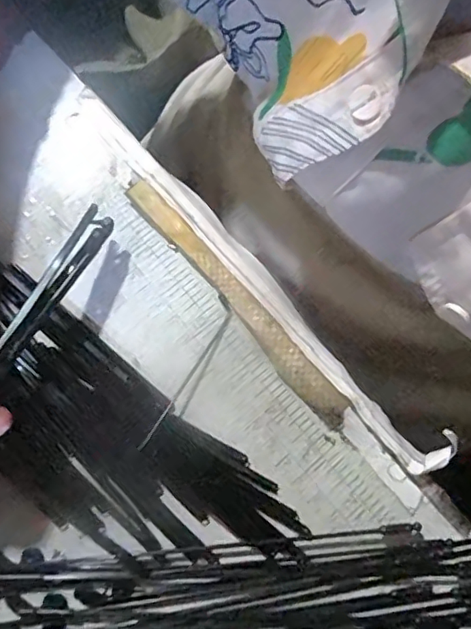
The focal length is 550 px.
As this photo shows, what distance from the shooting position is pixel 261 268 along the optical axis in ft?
0.85

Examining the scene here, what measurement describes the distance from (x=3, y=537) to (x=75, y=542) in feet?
0.10

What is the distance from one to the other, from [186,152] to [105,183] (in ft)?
0.54

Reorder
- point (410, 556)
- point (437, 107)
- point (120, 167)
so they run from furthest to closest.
point (120, 167), point (410, 556), point (437, 107)

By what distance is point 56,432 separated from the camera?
0.24 metres

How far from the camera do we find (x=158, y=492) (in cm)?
23.2

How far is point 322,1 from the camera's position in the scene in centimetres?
21.1

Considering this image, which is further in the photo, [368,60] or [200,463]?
[200,463]

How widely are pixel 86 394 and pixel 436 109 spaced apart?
182 mm

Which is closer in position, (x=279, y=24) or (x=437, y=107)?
(x=437, y=107)

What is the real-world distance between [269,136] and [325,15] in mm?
51

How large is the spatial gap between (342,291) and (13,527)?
209mm

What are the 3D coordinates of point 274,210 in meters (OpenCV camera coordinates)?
(0.025, -0.066, 0.346)

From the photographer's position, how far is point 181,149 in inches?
16.49

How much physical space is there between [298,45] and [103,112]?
4.08 inches

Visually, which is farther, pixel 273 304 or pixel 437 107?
pixel 273 304

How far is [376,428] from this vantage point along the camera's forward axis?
23.4cm

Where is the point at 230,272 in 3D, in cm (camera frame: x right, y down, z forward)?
(-0.2, -2.0, 25.3)

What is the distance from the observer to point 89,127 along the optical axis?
0.27 m

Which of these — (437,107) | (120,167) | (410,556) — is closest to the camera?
(437,107)

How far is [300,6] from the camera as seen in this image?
0.22 meters

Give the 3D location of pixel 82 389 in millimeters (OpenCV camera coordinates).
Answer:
(-67, 33, 241)

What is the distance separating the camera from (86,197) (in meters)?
0.26
